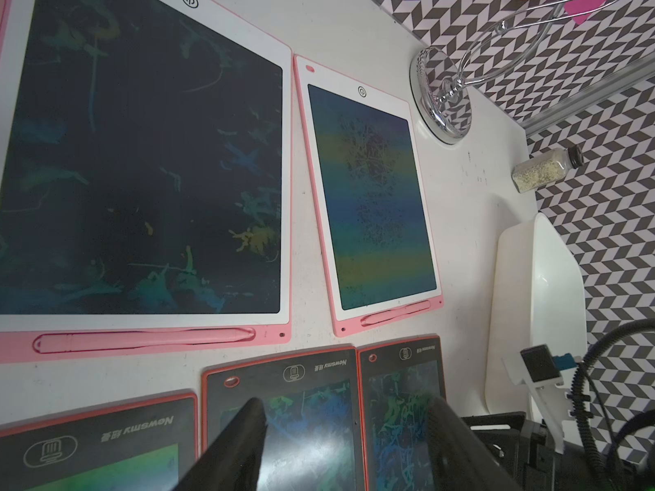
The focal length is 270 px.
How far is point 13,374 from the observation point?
15.0cm

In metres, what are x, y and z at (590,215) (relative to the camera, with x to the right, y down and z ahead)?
(0.627, -0.068, 0.656)

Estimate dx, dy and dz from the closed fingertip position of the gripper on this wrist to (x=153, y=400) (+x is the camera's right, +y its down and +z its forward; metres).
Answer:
(-0.118, 0.044, 0.089)

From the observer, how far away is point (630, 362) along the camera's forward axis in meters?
0.579

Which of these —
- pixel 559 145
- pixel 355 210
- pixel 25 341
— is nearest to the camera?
pixel 25 341

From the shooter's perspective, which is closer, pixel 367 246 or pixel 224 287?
pixel 224 287

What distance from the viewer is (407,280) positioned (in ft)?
1.164

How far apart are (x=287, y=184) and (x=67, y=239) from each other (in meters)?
0.170

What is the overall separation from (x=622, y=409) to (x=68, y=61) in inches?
39.97

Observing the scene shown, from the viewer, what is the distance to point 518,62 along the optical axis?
401 mm

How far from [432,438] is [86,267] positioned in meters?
0.214

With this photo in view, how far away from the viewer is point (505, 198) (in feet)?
1.930

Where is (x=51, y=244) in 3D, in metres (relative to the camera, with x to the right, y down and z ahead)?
(-0.169, 0.000, 0.170)

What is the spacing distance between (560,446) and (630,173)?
0.660 meters

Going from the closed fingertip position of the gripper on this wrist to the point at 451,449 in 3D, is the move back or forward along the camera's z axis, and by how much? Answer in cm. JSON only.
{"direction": "back", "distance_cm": 2.3}

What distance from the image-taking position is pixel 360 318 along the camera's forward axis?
0.299 m

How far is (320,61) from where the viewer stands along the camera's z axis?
33.9 cm

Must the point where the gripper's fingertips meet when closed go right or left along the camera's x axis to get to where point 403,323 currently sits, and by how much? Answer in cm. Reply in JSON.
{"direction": "right", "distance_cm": 9.4}

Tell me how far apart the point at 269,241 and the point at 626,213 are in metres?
0.797

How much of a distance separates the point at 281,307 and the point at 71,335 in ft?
0.461

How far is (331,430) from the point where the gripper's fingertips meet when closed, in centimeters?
19.0

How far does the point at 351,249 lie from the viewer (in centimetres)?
30.9

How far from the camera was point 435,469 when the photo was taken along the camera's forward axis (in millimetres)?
81

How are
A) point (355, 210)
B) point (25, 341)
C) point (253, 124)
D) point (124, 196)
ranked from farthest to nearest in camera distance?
point (355, 210)
point (253, 124)
point (124, 196)
point (25, 341)

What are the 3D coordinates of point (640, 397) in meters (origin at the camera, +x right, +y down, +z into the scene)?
(0.664, 0.303, 0.560)

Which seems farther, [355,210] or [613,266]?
[613,266]

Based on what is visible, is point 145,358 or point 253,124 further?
point 253,124
